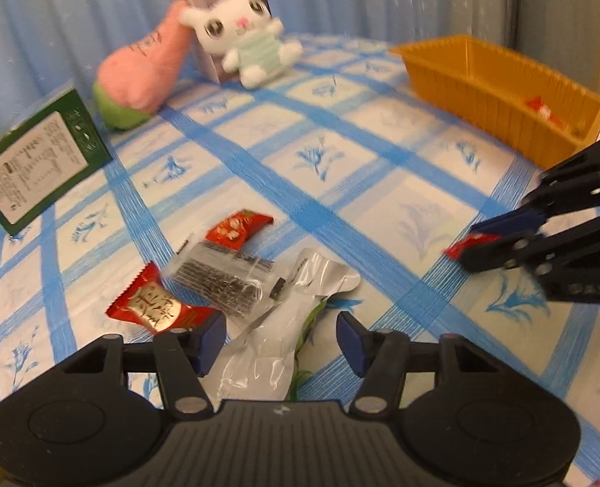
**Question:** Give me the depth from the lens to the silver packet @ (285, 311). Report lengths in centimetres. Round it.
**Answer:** Depth: 17 centimetres.

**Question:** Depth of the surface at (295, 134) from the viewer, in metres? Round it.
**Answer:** Depth: 0.33 metres.

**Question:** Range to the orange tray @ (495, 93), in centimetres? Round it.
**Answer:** 24 centimetres from the camera.

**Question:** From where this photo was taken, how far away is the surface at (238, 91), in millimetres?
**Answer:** 442 millimetres or so.

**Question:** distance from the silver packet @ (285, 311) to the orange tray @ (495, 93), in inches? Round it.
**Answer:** That's roughly 11 inches.

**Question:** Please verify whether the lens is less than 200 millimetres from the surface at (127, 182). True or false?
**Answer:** false

